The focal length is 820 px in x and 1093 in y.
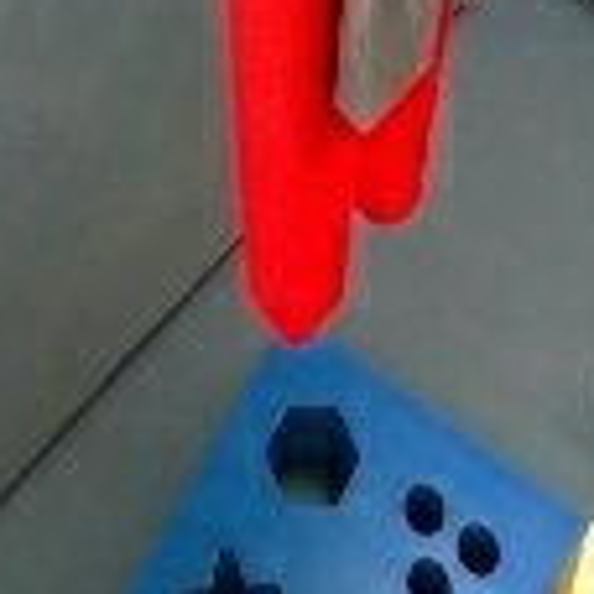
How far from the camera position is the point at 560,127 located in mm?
558

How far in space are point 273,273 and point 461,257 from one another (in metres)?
0.343

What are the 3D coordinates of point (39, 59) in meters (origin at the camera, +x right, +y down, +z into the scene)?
(-0.138, -0.095, 0.426)

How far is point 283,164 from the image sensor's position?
0.154m

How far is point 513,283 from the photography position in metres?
0.500

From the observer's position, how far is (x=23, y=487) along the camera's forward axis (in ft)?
1.426

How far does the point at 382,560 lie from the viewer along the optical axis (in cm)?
37.0

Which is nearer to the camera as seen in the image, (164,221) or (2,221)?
(2,221)

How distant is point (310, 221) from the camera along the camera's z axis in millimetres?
168

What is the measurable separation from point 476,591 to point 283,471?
0.372ft

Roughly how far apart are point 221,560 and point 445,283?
19.9 centimetres

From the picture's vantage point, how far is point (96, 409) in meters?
0.456

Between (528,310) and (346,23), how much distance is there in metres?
0.387

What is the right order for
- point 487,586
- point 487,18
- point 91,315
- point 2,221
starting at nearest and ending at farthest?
point 487,586, point 2,221, point 91,315, point 487,18

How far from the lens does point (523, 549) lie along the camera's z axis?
0.375 metres

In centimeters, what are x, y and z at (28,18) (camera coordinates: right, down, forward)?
(-14.3, -11.1, 42.2)

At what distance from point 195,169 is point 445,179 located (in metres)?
0.166

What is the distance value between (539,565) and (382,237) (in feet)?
0.629

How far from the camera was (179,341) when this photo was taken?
476 millimetres

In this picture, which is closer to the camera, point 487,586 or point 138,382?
point 487,586

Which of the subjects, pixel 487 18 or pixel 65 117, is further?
pixel 487 18

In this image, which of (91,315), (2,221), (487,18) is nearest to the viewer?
(2,221)

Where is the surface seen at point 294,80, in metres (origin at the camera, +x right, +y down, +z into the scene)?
(0.000, -0.028, 0.138)
